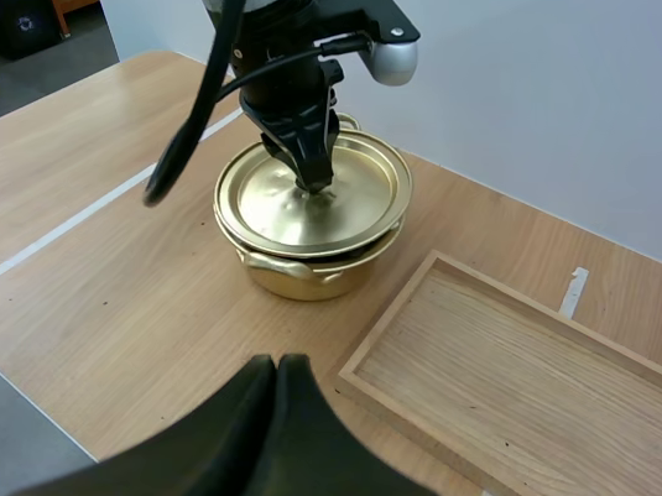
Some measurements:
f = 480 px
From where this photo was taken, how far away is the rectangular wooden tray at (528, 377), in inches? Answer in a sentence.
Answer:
The distance from the camera to the rectangular wooden tray at (528, 377) is 15.0 in.
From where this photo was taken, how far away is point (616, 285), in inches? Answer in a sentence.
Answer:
The distance from the camera to point (616, 285) is 18.1 in.
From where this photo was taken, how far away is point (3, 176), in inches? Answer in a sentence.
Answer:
The distance from the camera to point (3, 176) is 20.6 in.
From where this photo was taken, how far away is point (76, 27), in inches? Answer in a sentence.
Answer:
The distance from the camera to point (76, 27) is 88.5 in.
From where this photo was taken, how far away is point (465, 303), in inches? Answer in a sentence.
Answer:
The distance from the camera to point (465, 303) is 16.8 in.
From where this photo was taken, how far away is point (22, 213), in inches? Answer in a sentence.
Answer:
The distance from the camera to point (22, 213) is 19.1 in.
